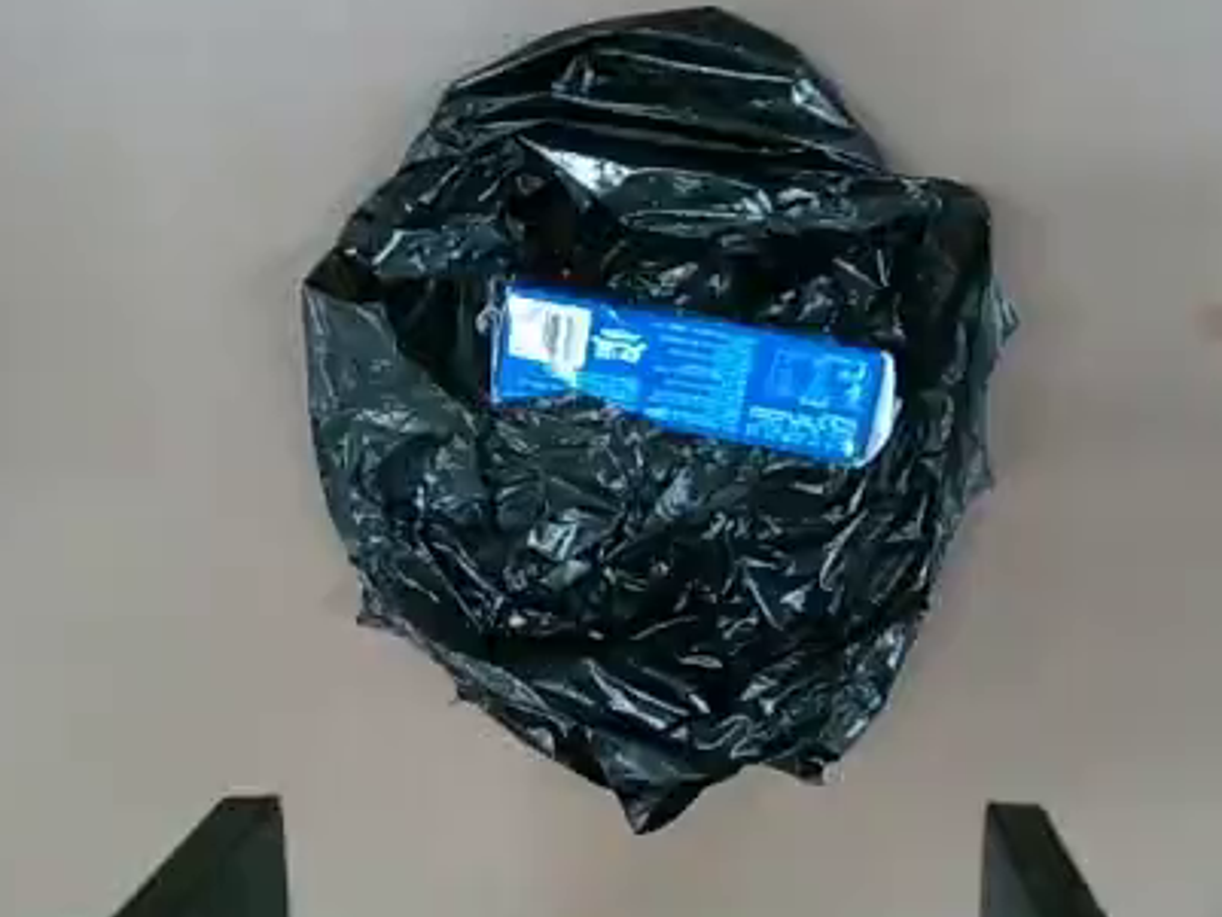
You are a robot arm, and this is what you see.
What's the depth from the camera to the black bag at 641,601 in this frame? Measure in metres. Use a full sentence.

In this image, the depth of the black bag at 641,601 is roughly 0.629 metres.

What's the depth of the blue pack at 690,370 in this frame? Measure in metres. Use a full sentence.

In this image, the depth of the blue pack at 690,370 is roughly 0.535 metres.

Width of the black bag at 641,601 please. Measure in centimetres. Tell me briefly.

Width-wise, the black bag at 641,601 comes in at 32.9 centimetres.

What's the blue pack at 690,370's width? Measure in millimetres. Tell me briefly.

The blue pack at 690,370 measures 53 millimetres across.

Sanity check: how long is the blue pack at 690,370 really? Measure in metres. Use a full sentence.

In the real world, the longest dimension of the blue pack at 690,370 is about 0.189 metres.

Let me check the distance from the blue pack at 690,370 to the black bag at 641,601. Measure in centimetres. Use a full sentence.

The Euclidean distance from the blue pack at 690,370 to the black bag at 641,601 measures 15.3 centimetres.

